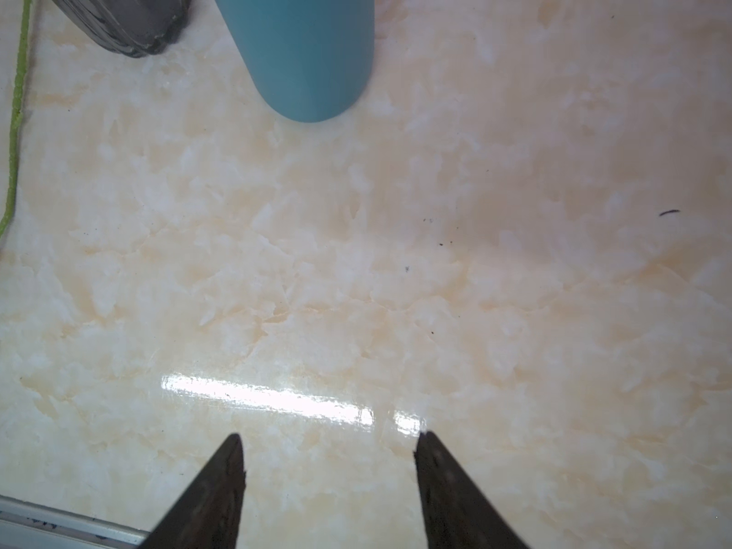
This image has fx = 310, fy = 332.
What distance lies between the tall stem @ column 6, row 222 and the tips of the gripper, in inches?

Around 14.3 inches to the tall stem @ column 6, row 222.

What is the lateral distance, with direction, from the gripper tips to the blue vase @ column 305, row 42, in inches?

0.4 inches left, approximately.

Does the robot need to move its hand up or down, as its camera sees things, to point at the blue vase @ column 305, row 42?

Needs to go up.

